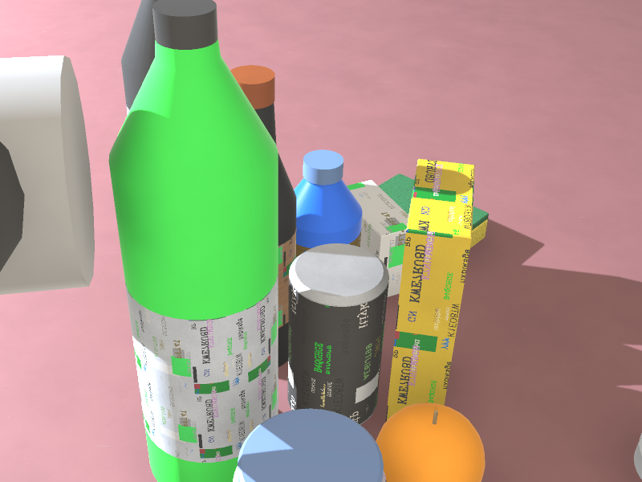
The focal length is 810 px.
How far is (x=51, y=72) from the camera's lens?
347mm

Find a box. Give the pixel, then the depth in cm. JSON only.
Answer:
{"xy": [431, 283], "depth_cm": 49.6}

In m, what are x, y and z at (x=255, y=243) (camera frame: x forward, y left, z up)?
(0.426, 0.034, -0.001)

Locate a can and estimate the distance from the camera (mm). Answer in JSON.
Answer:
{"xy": [336, 329], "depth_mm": 519}

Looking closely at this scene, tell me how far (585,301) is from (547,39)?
637mm

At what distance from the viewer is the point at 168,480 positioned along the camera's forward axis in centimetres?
52.4

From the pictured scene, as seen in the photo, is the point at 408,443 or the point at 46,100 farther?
the point at 408,443

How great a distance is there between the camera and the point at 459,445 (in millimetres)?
492

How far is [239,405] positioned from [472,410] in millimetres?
199

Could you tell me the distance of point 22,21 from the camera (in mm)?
1222

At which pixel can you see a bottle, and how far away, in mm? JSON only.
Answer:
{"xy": [198, 251], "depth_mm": 410}

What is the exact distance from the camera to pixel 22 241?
33.6cm

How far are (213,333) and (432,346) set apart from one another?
15.5 cm

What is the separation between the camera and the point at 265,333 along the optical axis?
0.47m

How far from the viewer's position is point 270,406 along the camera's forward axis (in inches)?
20.09

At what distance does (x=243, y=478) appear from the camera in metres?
0.43

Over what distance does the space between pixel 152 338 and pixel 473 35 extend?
0.92 meters

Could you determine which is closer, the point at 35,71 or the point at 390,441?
the point at 35,71

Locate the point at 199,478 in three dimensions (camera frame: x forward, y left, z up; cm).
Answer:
(51.0, 7.6, -14.9)

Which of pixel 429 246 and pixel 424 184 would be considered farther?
pixel 424 184
